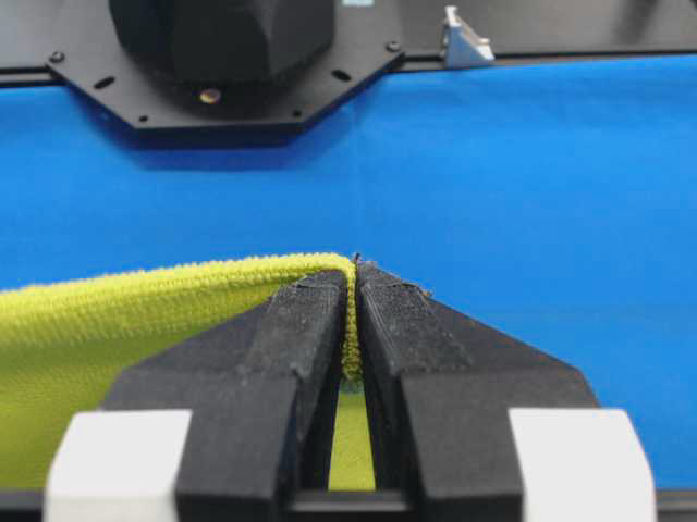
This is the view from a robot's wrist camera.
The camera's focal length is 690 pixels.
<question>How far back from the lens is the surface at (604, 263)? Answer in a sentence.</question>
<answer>Its depth is about 0.325 m.</answer>
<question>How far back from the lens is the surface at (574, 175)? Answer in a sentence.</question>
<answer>Its depth is about 0.360 m.</answer>
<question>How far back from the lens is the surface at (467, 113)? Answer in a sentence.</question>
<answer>Its depth is about 0.387 m.</answer>
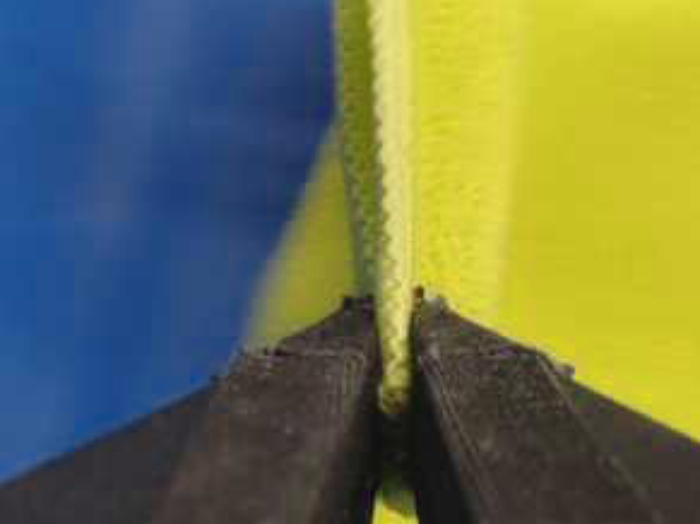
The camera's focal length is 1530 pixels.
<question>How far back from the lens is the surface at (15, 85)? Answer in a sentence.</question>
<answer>Its depth is about 0.305 m.</answer>
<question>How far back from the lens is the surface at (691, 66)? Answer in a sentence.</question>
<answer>Its depth is about 0.283 m.</answer>
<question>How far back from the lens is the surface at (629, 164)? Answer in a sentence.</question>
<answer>Its depth is about 0.275 m.</answer>
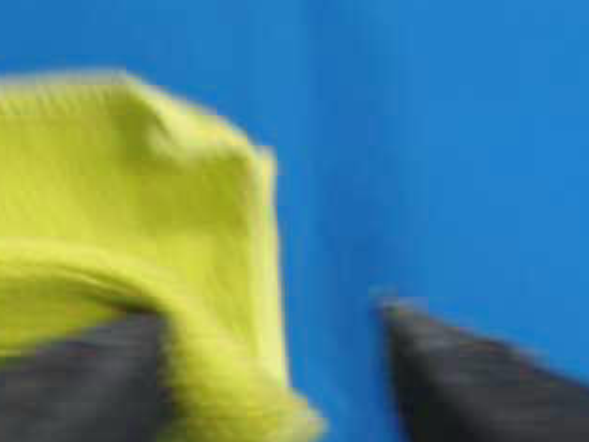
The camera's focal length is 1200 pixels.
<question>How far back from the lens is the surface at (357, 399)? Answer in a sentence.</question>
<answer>Its depth is about 0.233 m.</answer>
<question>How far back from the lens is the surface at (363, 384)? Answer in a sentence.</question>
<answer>Its depth is about 0.235 m.</answer>
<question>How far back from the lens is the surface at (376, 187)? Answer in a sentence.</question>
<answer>Its depth is about 0.260 m.</answer>
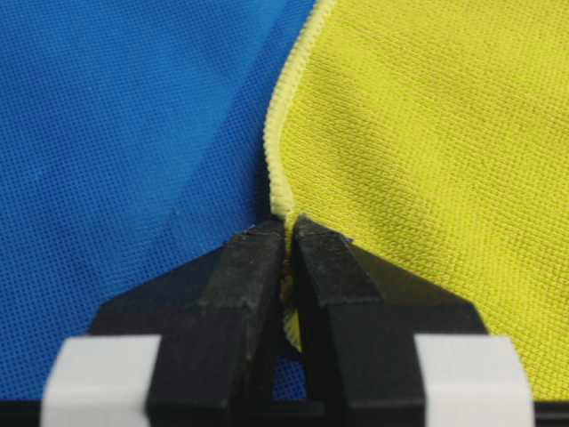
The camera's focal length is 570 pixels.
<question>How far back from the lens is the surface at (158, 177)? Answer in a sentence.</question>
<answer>Its depth is about 0.168 m.</answer>
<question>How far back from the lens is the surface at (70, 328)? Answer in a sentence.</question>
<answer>Its depth is about 0.155 m.</answer>
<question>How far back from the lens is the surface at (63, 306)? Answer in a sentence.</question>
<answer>Its depth is about 0.154 m.</answer>
